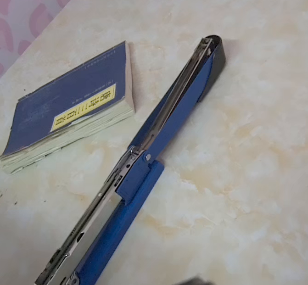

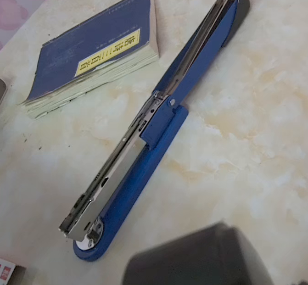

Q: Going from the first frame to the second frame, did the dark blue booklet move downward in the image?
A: no
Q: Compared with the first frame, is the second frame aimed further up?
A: no
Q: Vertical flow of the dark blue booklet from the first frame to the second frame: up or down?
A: up
